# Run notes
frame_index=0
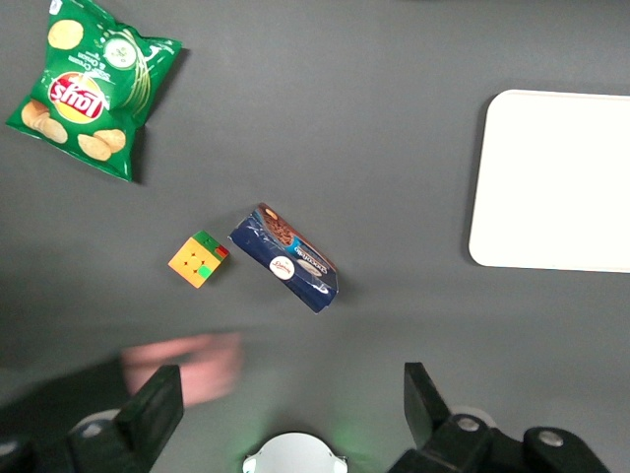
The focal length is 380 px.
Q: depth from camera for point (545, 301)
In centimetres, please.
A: about 59 centimetres
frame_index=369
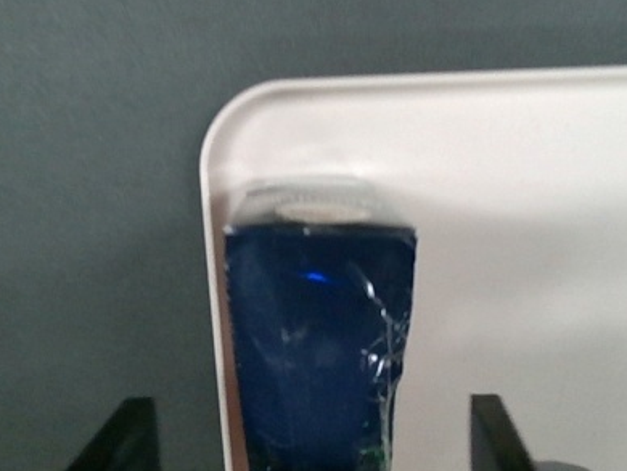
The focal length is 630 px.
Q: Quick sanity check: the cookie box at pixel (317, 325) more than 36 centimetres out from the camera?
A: nope
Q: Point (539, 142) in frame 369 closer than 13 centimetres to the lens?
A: nope
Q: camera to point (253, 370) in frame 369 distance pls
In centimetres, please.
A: about 16 centimetres
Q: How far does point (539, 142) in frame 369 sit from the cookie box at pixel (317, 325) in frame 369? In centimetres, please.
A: about 9 centimetres
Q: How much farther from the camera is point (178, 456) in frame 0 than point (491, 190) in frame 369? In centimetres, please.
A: 47 centimetres
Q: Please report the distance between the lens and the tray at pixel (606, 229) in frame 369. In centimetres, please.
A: about 18 centimetres
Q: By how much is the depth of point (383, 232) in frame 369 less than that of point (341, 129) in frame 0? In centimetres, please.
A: 36 centimetres
